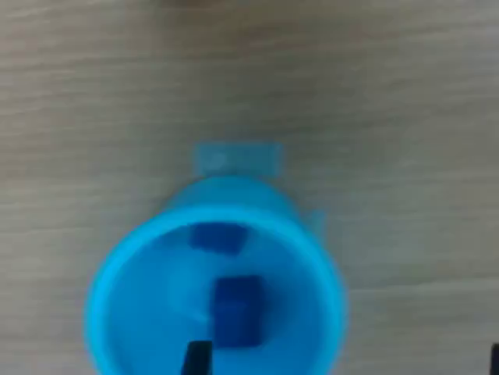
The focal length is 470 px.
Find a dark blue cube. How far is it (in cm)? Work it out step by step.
Pixel: (238, 305)
Endpoints: (237, 276), (237, 347)
Span in the image = 347 - 276 = 71 px
Real span: about 3.5 cm
Distance from the camera = focal length * real span / span in the image = 470 * 3.5 / 71 = 23.2 cm
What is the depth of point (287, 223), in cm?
17.4
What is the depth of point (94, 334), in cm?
18.6
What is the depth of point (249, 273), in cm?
25.5
